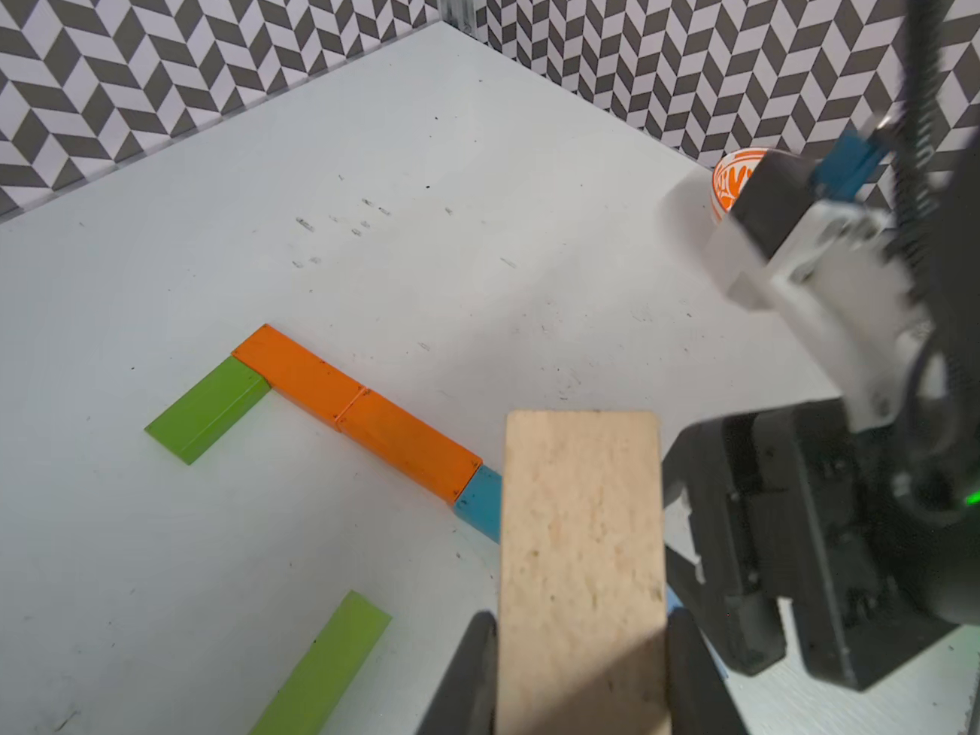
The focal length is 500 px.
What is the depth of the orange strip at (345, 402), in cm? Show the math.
Actual span ≈ 17.2 cm
Edges: (247, 339), (467, 482)
Span in the image = √((467 - 247)² + (482 - 339)²) = 262 px
Depth = focal length · actual span / span in the image = 500 · 17.2 / 262 = 32.8 cm
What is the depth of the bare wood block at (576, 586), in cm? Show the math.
Actual span ≈ 2.8 cm
Edges: (501, 586), (663, 586)
Span in the image = 663 - 501 = 162 px
Depth = focal length · actual span / span in the image = 500 · 2.8 / 162 = 8.6 cm
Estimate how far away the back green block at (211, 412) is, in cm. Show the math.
Actual span ≈ 3.3 cm
Edges: (190, 389), (227, 429)
Span in the image = √((227 - 190)² + (429 - 389)²) = 54 px
Depth = focal length · actual span / span in the image = 500 · 3.3 / 54 = 30.6 cm
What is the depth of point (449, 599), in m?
0.273
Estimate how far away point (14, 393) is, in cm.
31.4
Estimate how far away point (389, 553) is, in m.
0.283
